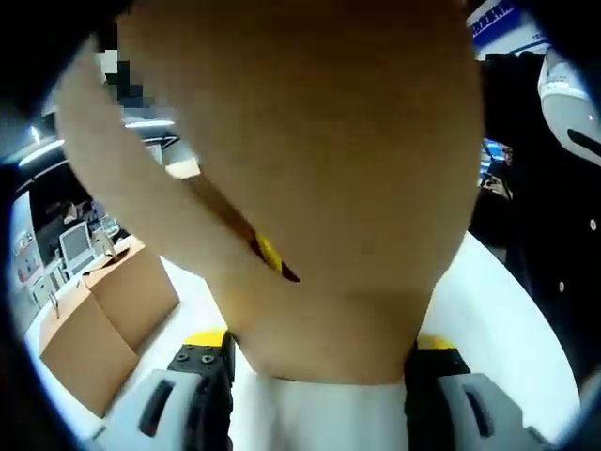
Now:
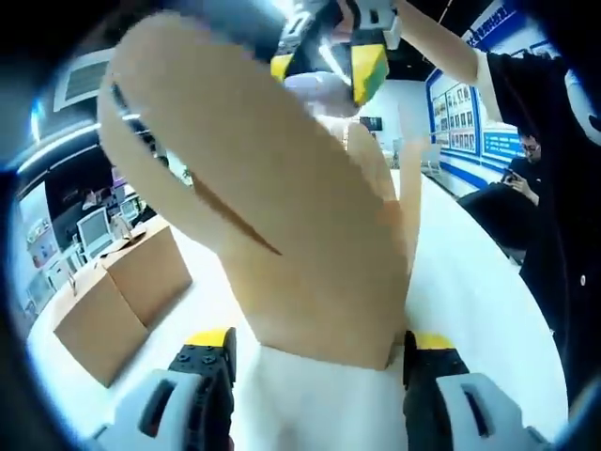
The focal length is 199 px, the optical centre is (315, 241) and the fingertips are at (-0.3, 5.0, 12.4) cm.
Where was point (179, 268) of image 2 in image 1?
[165, 287]
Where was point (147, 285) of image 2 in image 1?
[133, 306]
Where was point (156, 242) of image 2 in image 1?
[140, 259]
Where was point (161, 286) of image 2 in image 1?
[148, 307]
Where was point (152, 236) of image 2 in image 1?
[136, 253]
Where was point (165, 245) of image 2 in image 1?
[150, 263]
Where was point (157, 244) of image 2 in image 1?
[141, 262]
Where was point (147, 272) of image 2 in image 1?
[132, 292]
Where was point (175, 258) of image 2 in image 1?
[160, 277]
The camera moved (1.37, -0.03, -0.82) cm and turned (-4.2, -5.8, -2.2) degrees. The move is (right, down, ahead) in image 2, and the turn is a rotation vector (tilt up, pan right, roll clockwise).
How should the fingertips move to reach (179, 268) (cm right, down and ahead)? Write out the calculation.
In image 1: (165, 287)
Lens distortion: too large to triangulate
Depth ≈ 20.1 cm
Right of the camera ≈ -16.6 cm
Down from the camera ≈ 3.3 cm
From the fingertips = (right, down, depth) − fingertips = (-16.6, 3.3, 20.1) − (-0.3, 5.0, 12.4) = (-16.3, -1.7, 7.7) cm
Would closing now pinch that exact spot? no
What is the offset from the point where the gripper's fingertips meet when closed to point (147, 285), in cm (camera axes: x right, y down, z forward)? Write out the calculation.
In image 1: (133, 306)
Lens distortion: too large to triangulate
Depth ≈ 15.5 cm
Right of the camera ≈ -18.2 cm
Down from the camera ≈ 4.8 cm
From the fingertips = (right, down, depth) − fingertips = (-18.2, 4.8, 15.5) − (-0.3, 5.0, 12.4) = (-17.9, -0.2, 3.1) cm
Would closing now pinch that exact spot? no
